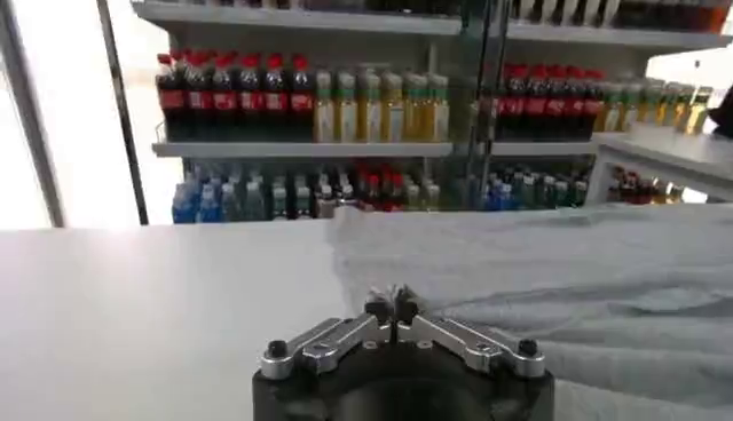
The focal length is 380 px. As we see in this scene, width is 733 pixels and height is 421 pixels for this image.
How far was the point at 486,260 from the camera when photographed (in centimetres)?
34.3

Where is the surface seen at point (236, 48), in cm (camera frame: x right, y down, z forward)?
(-46.3, -59.0, 132.9)

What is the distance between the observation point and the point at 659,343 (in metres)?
0.248

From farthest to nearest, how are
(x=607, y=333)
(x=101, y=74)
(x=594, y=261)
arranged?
(x=101, y=74) → (x=594, y=261) → (x=607, y=333)

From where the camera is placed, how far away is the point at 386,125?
117.8 centimetres

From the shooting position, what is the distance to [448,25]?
3.676 feet

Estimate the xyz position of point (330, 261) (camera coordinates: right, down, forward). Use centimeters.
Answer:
(-3.3, 4.0, 33.1)

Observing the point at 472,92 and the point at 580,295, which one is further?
the point at 472,92

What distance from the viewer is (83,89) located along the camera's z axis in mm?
1565

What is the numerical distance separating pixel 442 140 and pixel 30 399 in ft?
3.797

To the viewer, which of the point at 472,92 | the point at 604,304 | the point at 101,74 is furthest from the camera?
the point at 101,74

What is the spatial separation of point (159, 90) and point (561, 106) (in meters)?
1.244

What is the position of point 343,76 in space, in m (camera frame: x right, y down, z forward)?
(-0.076, -0.428, 1.160)

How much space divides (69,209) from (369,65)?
1508 millimetres

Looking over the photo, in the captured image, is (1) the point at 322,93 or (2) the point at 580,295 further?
(1) the point at 322,93

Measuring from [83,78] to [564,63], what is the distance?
1989mm

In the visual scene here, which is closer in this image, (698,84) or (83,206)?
(698,84)

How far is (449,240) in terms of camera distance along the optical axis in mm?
378

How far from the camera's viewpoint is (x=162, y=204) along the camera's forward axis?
1594 mm

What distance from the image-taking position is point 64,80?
154.3 centimetres

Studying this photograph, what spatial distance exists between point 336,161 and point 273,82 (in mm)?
406

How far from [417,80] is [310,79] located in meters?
0.327

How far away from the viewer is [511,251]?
36.3 cm
